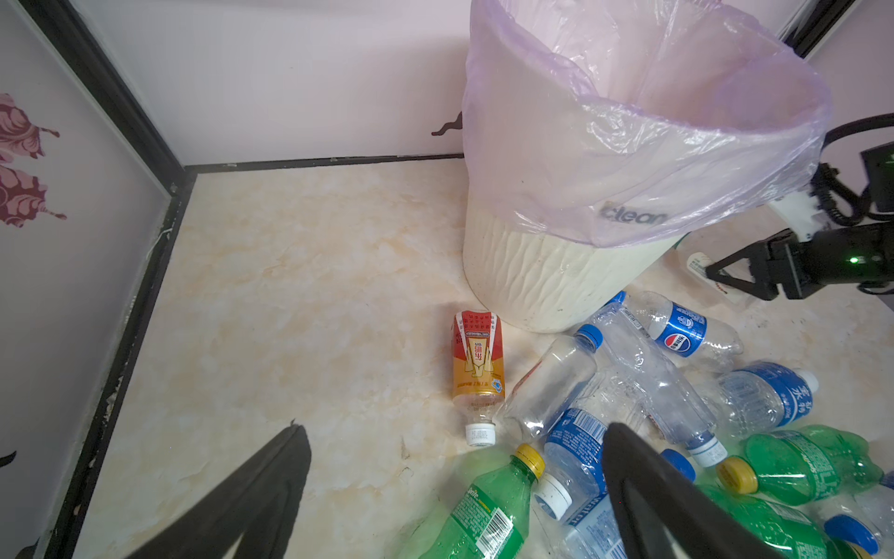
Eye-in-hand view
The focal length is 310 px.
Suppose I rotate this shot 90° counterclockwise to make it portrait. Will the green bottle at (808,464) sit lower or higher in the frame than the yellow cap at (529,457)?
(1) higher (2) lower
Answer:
1
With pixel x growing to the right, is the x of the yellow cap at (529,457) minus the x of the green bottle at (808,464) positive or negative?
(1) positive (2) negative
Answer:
2
